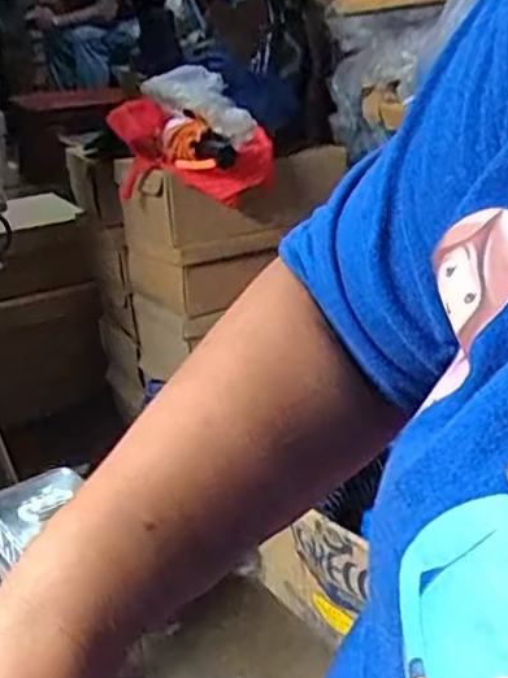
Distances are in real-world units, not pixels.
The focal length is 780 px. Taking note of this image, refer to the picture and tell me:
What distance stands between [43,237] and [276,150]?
455 mm

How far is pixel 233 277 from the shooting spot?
115.6 centimetres

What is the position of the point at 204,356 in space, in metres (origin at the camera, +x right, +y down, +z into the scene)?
(-0.020, 0.007, 0.323)

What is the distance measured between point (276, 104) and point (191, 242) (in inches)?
10.61

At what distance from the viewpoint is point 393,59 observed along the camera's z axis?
3.486 ft

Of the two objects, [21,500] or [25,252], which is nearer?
[21,500]

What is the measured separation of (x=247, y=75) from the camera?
3.931ft

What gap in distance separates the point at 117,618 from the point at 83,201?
1.124 m

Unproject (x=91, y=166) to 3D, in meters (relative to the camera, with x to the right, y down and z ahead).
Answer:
(-0.252, -0.266, 1.237)

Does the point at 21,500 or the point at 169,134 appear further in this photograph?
the point at 169,134

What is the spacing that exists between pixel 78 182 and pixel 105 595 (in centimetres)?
108.5

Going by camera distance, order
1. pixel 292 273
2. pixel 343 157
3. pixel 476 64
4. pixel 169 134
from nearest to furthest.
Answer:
pixel 476 64 → pixel 292 273 → pixel 169 134 → pixel 343 157

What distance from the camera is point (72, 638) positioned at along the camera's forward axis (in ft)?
0.829

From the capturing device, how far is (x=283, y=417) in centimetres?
31.3

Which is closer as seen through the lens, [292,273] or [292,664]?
[292,273]

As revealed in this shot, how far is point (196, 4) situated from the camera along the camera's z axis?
8.077 feet

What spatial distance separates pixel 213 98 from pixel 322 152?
20.1cm

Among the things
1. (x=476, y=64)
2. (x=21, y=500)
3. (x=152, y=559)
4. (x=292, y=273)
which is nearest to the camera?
(x=476, y=64)

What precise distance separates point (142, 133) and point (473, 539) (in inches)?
38.69

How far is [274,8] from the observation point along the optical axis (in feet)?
4.009

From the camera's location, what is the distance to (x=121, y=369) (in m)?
1.349

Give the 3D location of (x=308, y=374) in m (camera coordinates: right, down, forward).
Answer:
(0.022, 0.015, 0.320)

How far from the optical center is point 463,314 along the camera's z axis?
0.206 metres
